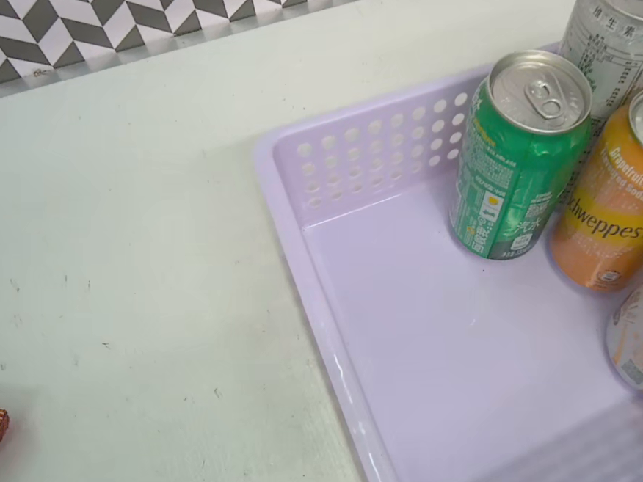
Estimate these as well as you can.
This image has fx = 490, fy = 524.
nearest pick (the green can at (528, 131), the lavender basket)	the green can
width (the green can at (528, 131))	6.0 cm
